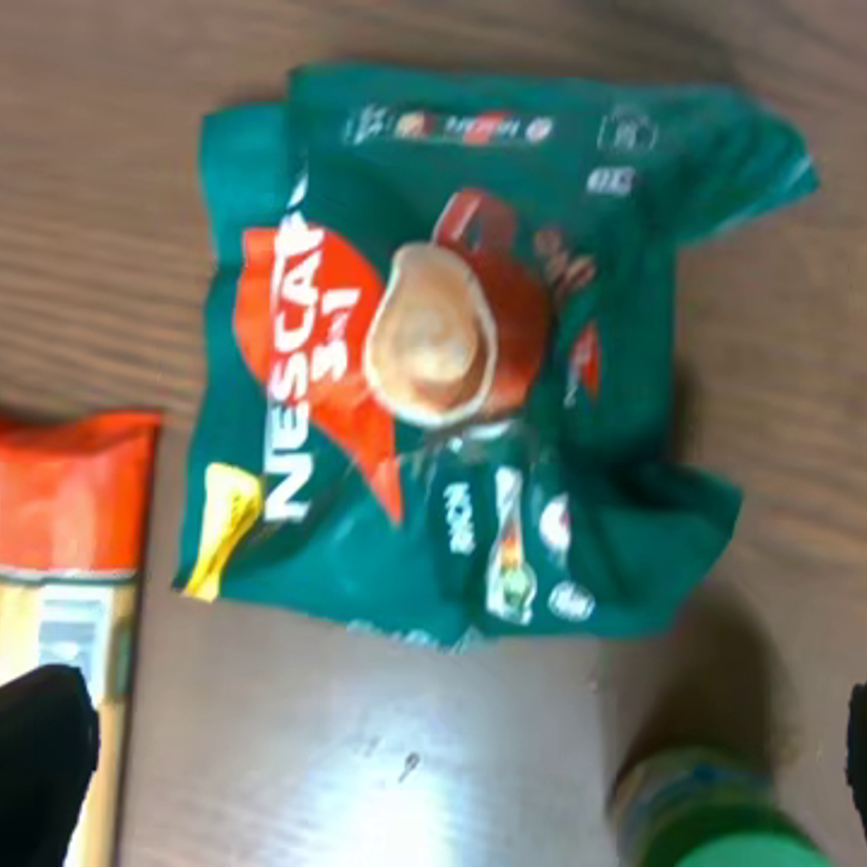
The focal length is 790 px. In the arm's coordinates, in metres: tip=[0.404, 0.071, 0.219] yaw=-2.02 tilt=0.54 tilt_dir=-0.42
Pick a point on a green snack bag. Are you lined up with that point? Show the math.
Green snack bag: pixel (444, 502)
Spot straight below the gripper: (472, 583)
Gap right in the image ≈ -0.009 m
Gap up in the image ≈ 0.026 m
Image right, in the arm's axes = (cos(yaw), sin(yaw)) = (cos(-2.02), sin(-2.02)) = (-0.434, -0.901)
Image up, in the arm's axes = (-sin(yaw), cos(yaw)) = (0.901, -0.434)
Move = gap right × image right + gap up × image up = -0.009 × (-0.434, -0.901) + 0.026 × (0.901, -0.434) = (0.027, -0.003) m
Target = tip + move = (0.404, 0.071) + (0.027, -0.003) = (0.431, 0.068) m
Length of the move = √(0.027² + (-0.003)²) = 0.027 m
Lined up (within 0.02 m)? 0.027 ≥ 0.02, so no
